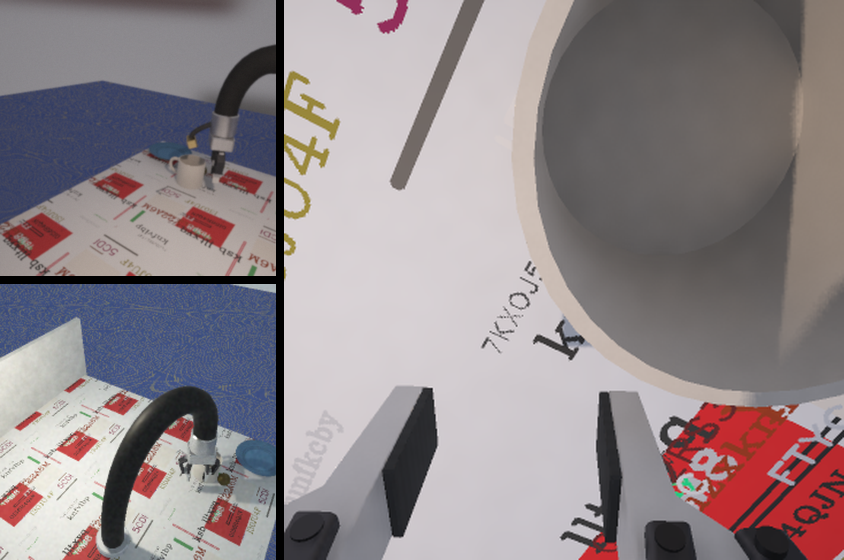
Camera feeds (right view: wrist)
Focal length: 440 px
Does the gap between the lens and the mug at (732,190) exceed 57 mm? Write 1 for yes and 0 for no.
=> 1
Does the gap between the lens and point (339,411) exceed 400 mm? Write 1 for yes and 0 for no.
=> 0
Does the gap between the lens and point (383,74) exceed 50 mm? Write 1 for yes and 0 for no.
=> 1
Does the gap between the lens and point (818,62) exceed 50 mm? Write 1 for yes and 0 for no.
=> 1
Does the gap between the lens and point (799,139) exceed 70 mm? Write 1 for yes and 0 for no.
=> 1
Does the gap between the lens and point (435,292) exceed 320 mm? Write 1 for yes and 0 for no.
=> 0
